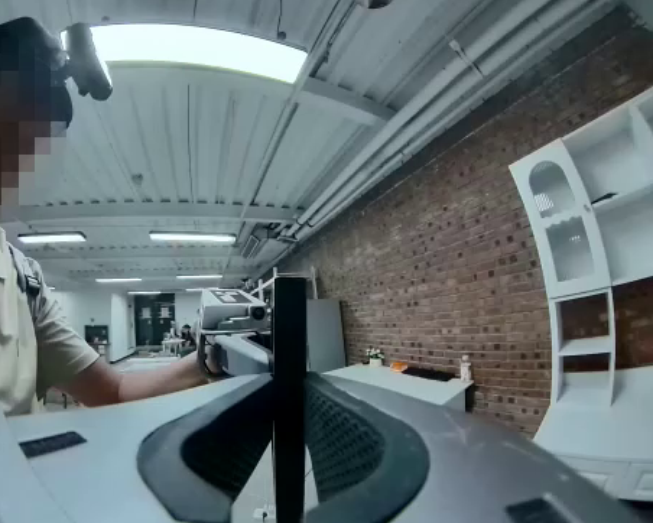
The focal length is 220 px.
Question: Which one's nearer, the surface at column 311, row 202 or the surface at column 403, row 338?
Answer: surface at column 403, row 338

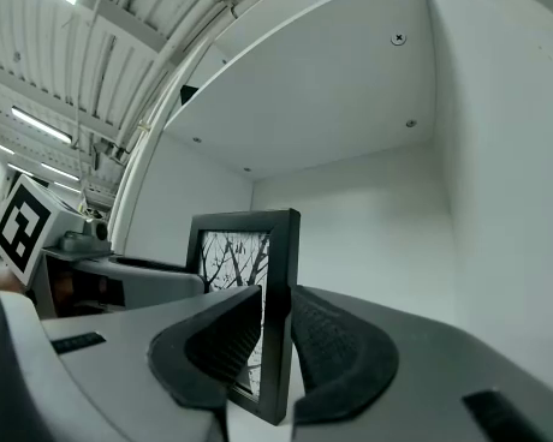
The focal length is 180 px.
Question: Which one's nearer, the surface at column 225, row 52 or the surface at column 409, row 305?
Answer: surface at column 409, row 305

